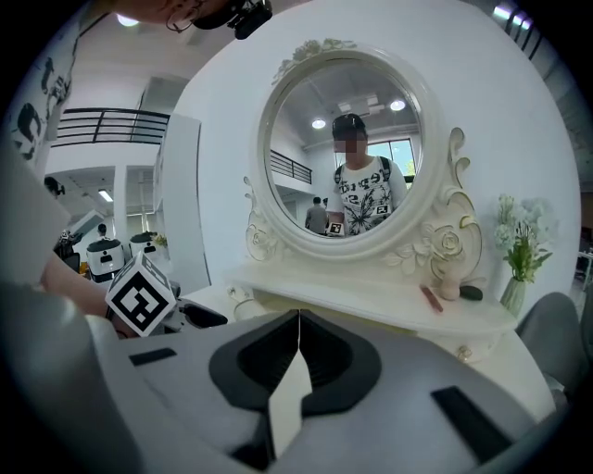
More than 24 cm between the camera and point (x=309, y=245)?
yes
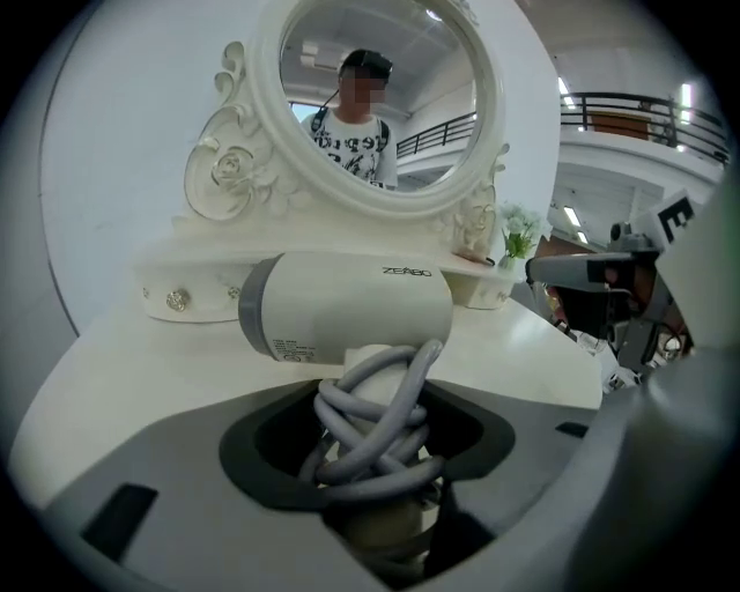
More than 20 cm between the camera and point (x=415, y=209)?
yes
